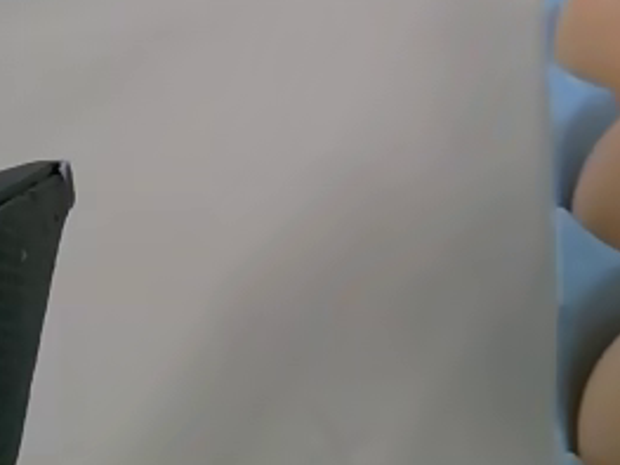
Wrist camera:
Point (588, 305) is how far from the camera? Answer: Close to 15.0 centimetres.
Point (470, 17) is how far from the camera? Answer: Close to 27.8 centimetres.
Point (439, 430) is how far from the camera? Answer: Close to 16.1 centimetres.
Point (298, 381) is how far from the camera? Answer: Close to 16.9 centimetres.
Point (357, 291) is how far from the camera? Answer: Close to 18.6 centimetres.
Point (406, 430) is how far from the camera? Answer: Close to 16.1 centimetres.
